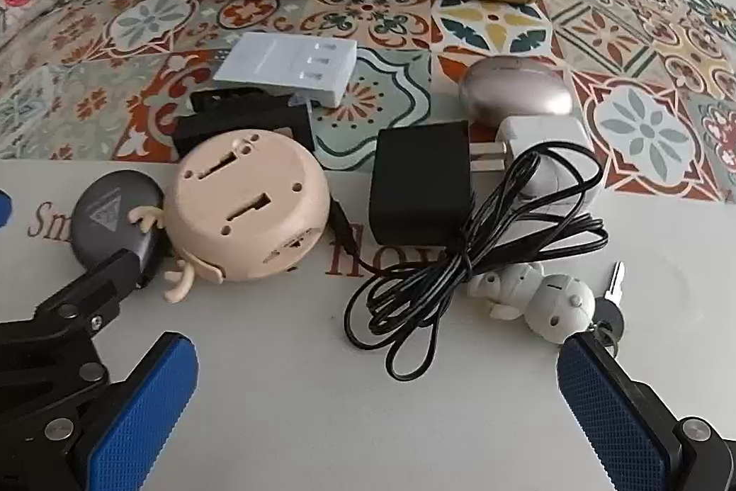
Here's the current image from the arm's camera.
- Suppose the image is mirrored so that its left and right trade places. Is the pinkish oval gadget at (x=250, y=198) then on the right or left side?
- right
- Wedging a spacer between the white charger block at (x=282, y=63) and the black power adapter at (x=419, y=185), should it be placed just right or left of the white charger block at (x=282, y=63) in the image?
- right
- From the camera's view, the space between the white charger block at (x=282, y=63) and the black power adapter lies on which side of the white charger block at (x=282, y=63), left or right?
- right
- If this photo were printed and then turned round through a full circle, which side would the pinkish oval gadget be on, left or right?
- left
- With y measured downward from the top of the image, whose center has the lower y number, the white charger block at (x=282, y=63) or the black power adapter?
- the white charger block
